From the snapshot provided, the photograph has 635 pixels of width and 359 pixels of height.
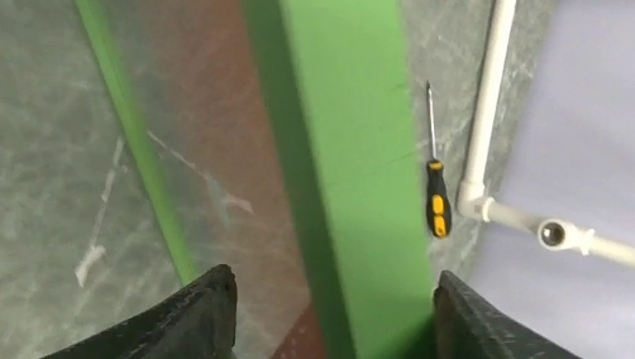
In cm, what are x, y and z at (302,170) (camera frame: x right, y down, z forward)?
(-0.3, -0.2, 10.5)

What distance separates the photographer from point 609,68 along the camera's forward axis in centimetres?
80.7

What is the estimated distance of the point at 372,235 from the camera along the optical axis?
11.1 cm

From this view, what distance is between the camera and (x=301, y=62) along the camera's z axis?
0.315 ft

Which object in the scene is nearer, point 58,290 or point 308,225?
point 308,225

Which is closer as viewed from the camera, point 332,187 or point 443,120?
point 332,187

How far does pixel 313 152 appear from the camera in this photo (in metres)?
0.101

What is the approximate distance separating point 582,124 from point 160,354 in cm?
85.4

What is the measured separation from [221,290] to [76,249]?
0.982 ft

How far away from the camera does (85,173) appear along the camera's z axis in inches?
15.15

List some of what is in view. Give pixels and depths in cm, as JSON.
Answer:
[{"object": "white pipe rack", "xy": [492, 71], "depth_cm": 70.9}, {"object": "screwdriver", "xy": [437, 195], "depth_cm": 67.9}]

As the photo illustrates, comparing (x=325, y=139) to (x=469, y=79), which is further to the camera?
(x=469, y=79)

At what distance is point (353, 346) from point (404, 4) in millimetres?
531

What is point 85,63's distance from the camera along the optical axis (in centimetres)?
37.4

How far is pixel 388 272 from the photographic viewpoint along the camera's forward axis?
114 millimetres

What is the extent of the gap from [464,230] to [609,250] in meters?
0.220

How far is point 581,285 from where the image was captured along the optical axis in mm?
771

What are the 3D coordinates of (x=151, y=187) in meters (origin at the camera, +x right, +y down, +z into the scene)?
(-0.121, 0.007, 0.410)
